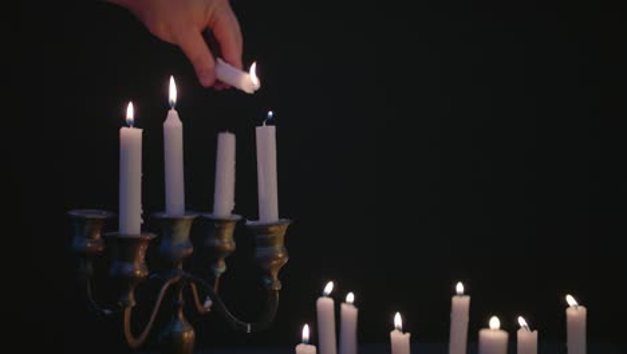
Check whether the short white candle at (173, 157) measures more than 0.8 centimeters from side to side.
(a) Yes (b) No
a
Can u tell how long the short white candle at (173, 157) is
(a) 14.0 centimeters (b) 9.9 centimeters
a
